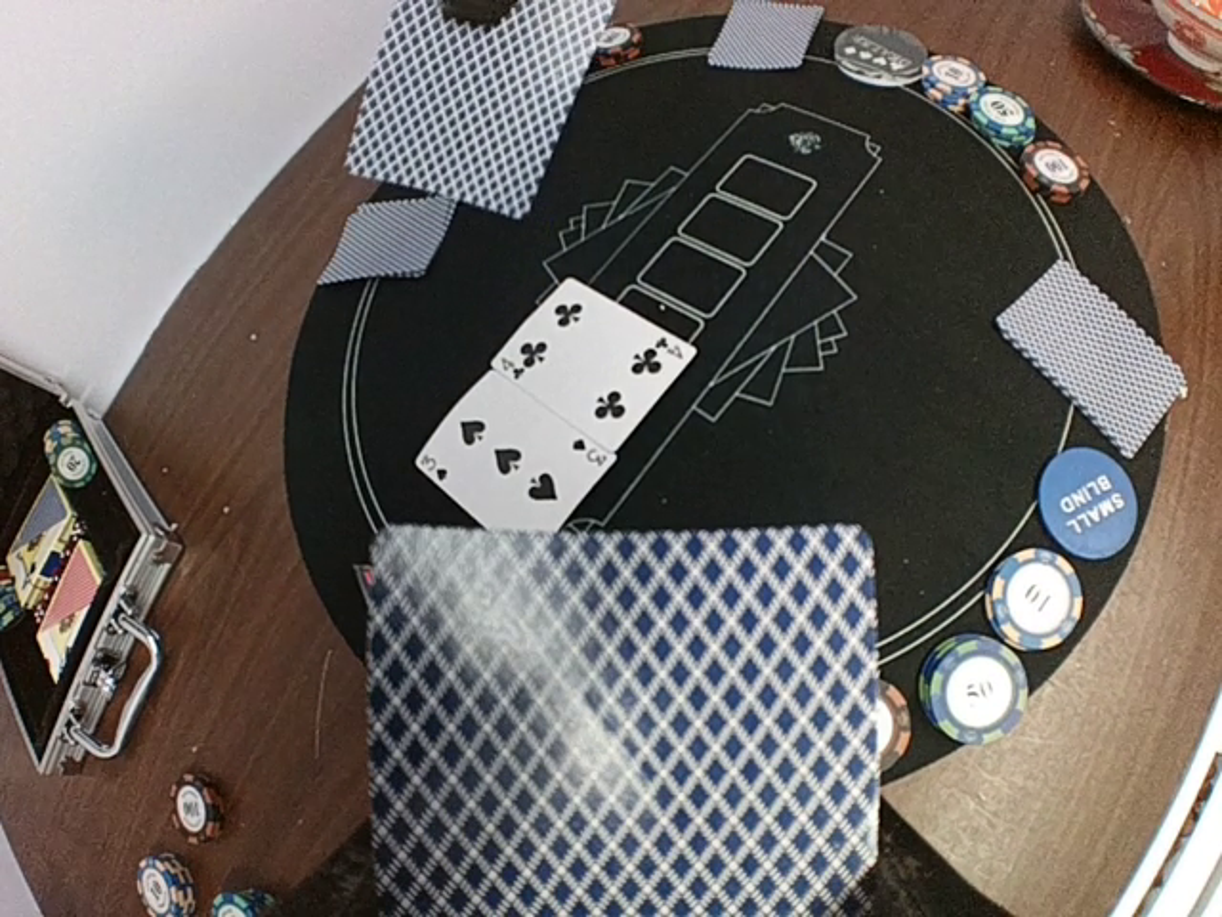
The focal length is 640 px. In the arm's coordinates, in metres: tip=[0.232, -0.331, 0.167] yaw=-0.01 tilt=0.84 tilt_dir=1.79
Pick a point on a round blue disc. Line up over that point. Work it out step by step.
Round blue disc: pixel (1089, 497)
Going straight down, the gripper lands at: (634, 811)
Gap right in the image ≈ 0.159 m
Gap up in the image ≈ 0.092 m
Image right, in the arm's axes = (cos(yaw), sin(yaw)) = (cos(-0.01), sin(-0.01)) = (1.000, -0.010)
Image up, in the arm's axes = (-sin(yaw), cos(yaw)) = (0.010, 1.000)
Move = gap right * image right + gap up * image up = 0.159 * (1.000, -0.010) + 0.092 * (0.010, 1.000) = (0.160, 0.090) m
Goal = tip + move = (0.232, -0.331) + (0.160, 0.090) = (0.392, -0.241) m
Length of the move = sqrt(0.160^2 + 0.090^2) = 0.184 m
Already lined up (within 0.02 m)? 0.184 >= 0.02, so no
